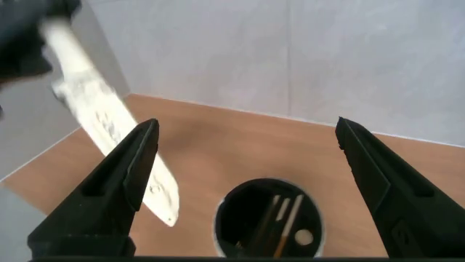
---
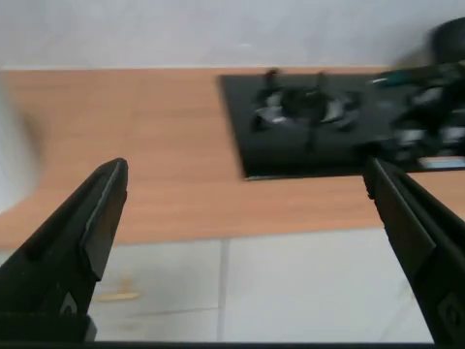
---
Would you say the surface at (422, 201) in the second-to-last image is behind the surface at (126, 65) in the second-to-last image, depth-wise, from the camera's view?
No.
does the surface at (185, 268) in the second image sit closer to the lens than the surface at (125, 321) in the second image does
Yes.
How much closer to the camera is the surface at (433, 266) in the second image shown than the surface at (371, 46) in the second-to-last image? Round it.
45 centimetres.
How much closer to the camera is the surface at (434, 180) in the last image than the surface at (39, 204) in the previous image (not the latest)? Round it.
25 centimetres.
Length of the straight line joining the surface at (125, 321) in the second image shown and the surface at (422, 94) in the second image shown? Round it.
72 centimetres.
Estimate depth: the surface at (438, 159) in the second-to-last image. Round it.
60 centimetres.
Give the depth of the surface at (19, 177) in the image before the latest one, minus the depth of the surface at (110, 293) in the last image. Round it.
34 centimetres.
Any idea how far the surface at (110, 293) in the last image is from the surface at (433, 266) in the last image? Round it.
51 centimetres.
